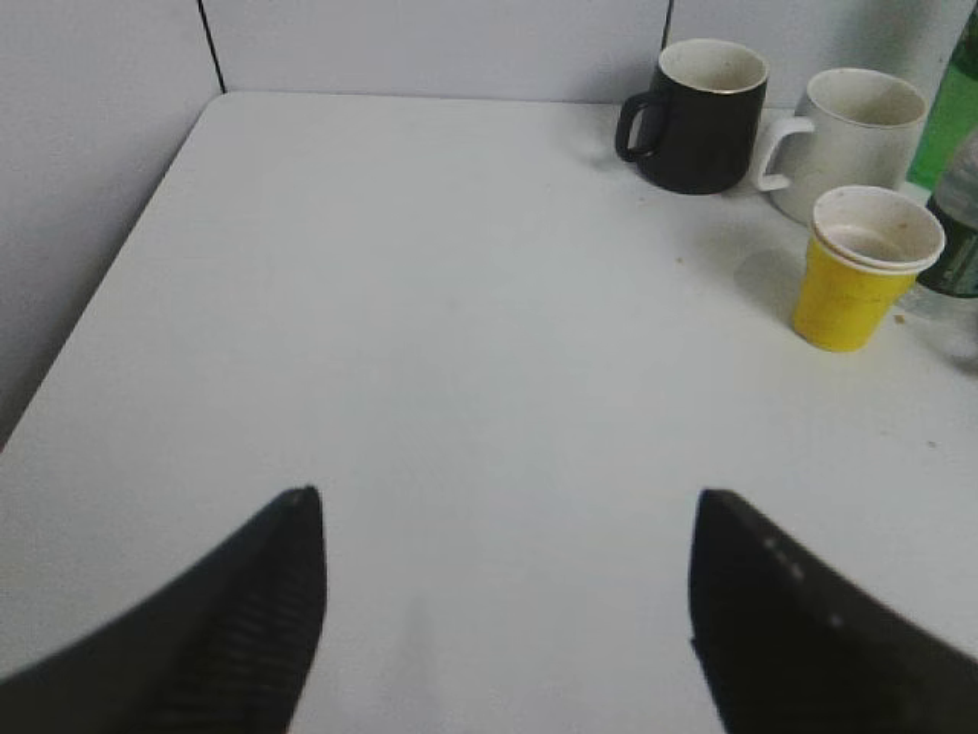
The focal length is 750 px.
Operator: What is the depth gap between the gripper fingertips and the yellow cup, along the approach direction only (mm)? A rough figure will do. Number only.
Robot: 363
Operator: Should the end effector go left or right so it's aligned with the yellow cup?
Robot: right
